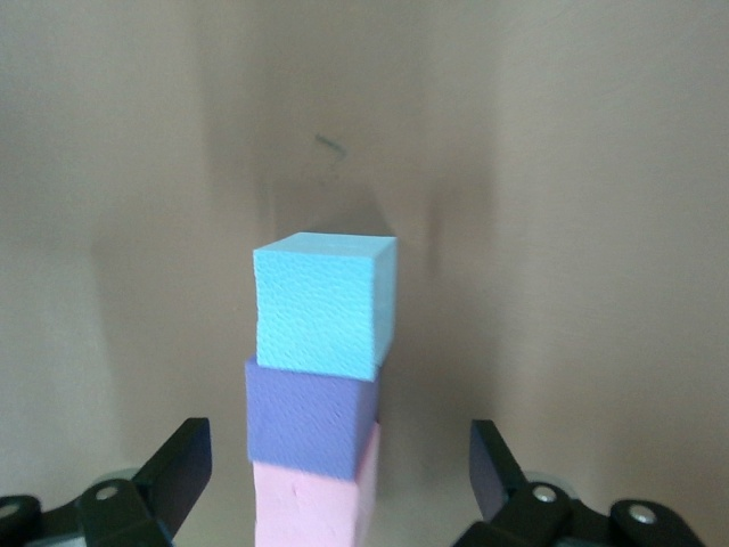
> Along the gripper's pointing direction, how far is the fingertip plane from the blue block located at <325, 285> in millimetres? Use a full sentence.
The fingertips would draw even with the blue block located at <325, 285> after a forward move of 43mm.
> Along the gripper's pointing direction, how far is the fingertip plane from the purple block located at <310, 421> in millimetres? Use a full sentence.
The fingertips would draw even with the purple block located at <310, 421> after a forward move of 57mm.
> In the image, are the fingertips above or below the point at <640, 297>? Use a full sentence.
In the image, the fingertips are below the point at <640, 297>.
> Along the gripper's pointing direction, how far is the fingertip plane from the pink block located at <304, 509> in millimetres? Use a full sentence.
The fingertips would draw even with the pink block located at <304, 509> after a forward move of 67mm.
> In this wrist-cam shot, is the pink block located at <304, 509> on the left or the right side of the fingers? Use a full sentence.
Measured against the claw, the pink block located at <304, 509> lies left.
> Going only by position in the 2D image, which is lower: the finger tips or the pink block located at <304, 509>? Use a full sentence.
In the 2D image, the pink block located at <304, 509> appears lower than the finger tips.
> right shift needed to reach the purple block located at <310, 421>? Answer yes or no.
No
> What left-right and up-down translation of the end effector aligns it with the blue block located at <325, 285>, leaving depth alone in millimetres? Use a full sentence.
The in-plane displacement between the gripper axis and the blue block located at <325, 285> amounts to 9mm to the left and 55mm up.
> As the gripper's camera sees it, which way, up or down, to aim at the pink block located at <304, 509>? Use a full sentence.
To aim directly at the pink block located at <304, 509>, the end effector must shift, in its own camera frame, down.
